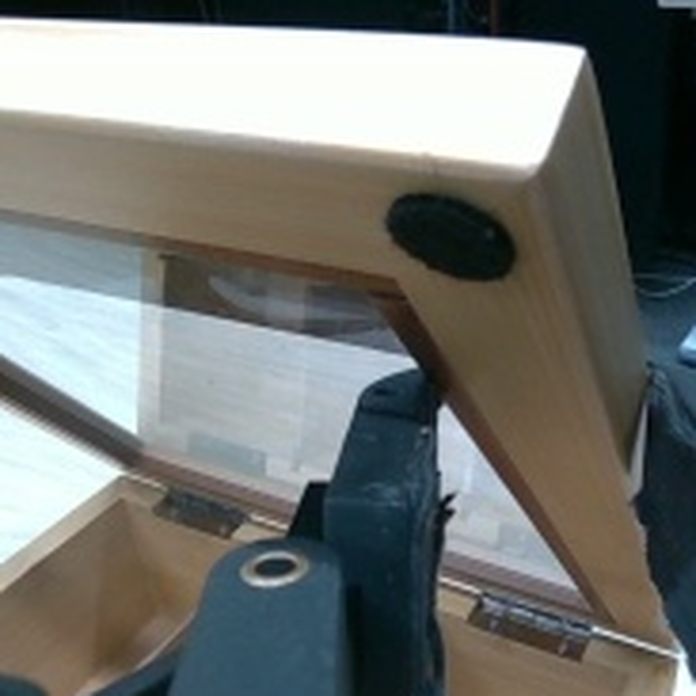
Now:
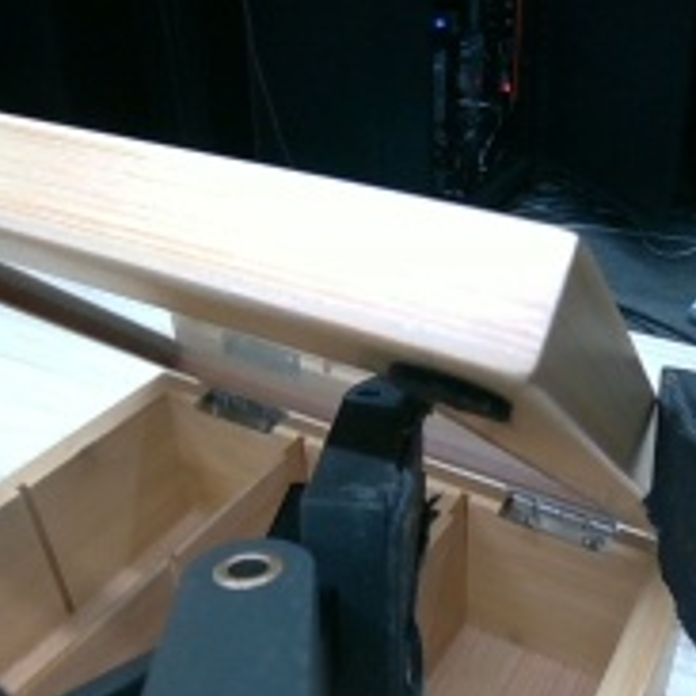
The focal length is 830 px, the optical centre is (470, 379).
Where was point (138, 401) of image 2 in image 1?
[94, 508]
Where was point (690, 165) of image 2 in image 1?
[671, 205]
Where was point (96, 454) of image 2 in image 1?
[48, 570]
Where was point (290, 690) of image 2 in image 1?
on the gripper
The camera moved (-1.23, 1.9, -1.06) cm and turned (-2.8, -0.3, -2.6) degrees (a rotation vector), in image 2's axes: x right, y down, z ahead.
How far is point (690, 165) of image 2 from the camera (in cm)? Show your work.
Same point in image 1: (671, 205)
Lens distortion: small
Corrected for the turn = (671, 205) rotated by (2.8, 0.3, 2.6) degrees = (687, 172)
Parallax in y = 172 - 165 = 7 px, too small to triangulate
Depth ≈ 217.5 cm
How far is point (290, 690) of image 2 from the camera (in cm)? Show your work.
Same point in image 1: it moves with the camera, so can't triangulate
Depth ≈ 5.4 cm
